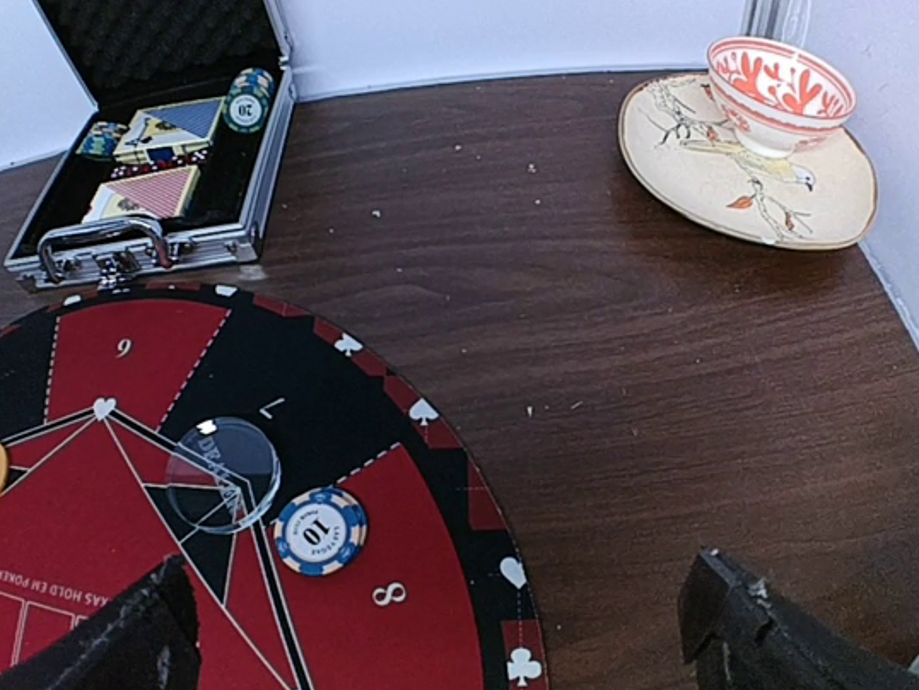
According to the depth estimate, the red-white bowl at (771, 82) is 38.2 cm from the camera.
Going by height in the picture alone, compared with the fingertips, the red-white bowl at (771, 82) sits higher.
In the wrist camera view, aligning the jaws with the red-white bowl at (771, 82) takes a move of 26.0 cm right and 8.3 cm up.
